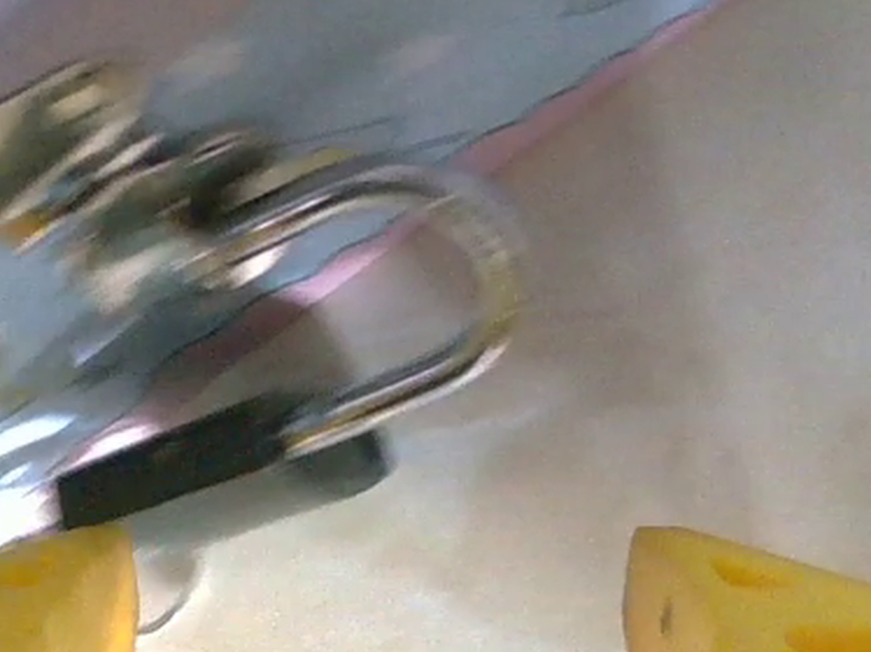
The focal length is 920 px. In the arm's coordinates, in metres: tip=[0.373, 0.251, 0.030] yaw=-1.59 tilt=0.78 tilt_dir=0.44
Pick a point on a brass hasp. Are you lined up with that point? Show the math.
Brass hasp: pixel (61, 161)
Where the gripper would land if it went straight down: (451, 553)
Gap right in the image ≈ -0.012 m
Gap up in the image ≈ 0.035 m
Image right, in the arm's axes = (cos(yaw), sin(yaw)) = (cos(-1.59), sin(-1.59)) = (-0.019, -1.000)
Image up, in the arm's axes = (-sin(yaw), cos(yaw)) = (1.000, -0.019)
Move = gap right × image right + gap up × image up = -0.012 × (-0.019, -1.000) + 0.035 × (1.000, -0.019) = (0.035, 0.011) m
Goal = tip + move = (0.373, 0.251) + (0.035, 0.011) = (0.408, 0.262) m
Distance to move = √(0.035² + 0.011²) = 0.037 m
Lined up (within 0.02 m)? 0.037 ≥ 0.02, so no
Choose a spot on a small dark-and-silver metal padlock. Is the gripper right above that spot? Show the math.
Small dark-and-silver metal padlock: pixel (224, 464)
Where the gripper would land if it went straight down: (451, 553)
Gap right in the image ≈ -0.015 m
Gap up in the image ≈ 0.011 m
Image right, in the arm's axes = (cos(yaw), sin(yaw)) = (cos(-1.59), sin(-1.59)) = (-0.019, -1.000)
Image up, in the arm's axes = (-sin(yaw), cos(yaw)) = (1.000, -0.019)
Move = gap right × image right + gap up × image up = -0.015 × (-0.019, -1.000) + 0.011 × (1.000, -0.019) = (0.011, 0.015) m
Goal = tip + move = (0.373, 0.251) + (0.011, 0.015) = (0.384, 0.266) m
Distance to move = √(0.011² + 0.015²) = 0.019 m
Lined up (within 0.02 m)? 0.019 < 0.02, so yes
